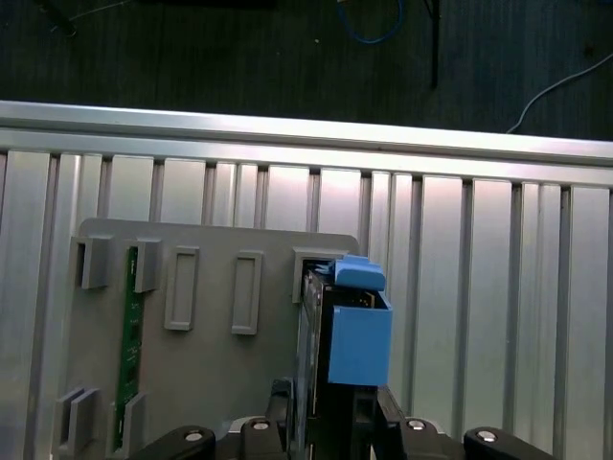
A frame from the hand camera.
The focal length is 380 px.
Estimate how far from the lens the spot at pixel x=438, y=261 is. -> The spot at pixel x=438, y=261 sits about 29.0 cm away.
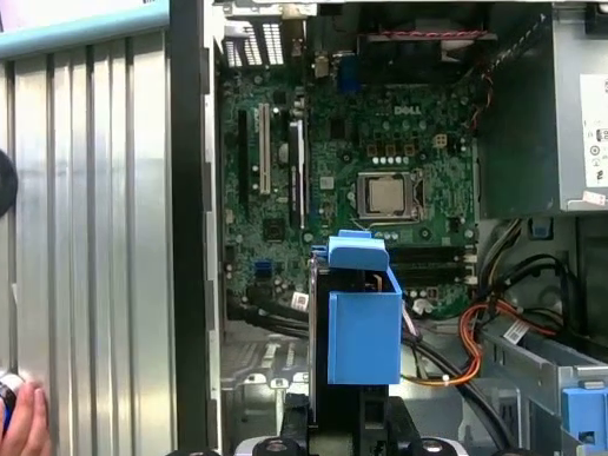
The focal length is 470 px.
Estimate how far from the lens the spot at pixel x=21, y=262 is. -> The spot at pixel x=21, y=262 sits about 46.7 cm away.
